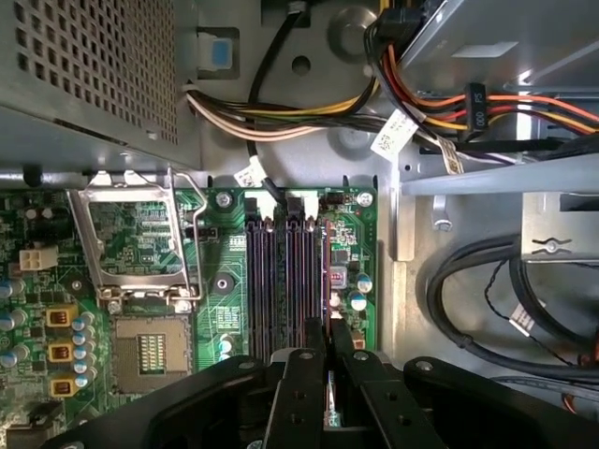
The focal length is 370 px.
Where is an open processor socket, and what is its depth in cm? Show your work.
Pixel: (149, 346)
Endpoints: (112, 355), (191, 354)
Size in the image = sqrt((191 - 112)^2 + (355 - 354)^2) = 79 px
Actual size ≈ 4.1 cm
Depth = focal length * actual size / size in the image = 370 * 4.1 / 79 = 19.2 cm
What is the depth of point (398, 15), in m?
0.124
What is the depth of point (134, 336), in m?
0.190
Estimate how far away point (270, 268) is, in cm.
18.6
